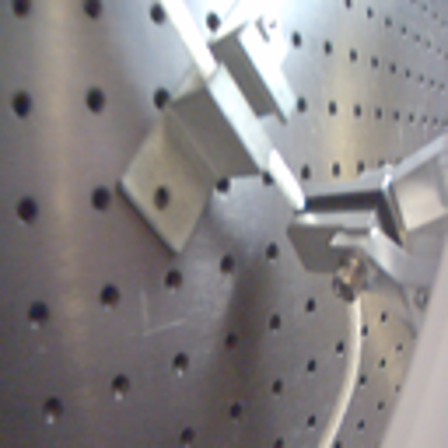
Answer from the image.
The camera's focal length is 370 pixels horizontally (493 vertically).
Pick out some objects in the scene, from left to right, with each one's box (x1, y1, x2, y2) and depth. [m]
- metal angle bracket: [122, 66, 273, 252], 0.125 m
- metal angle bracket: [210, 18, 294, 122], 0.119 m

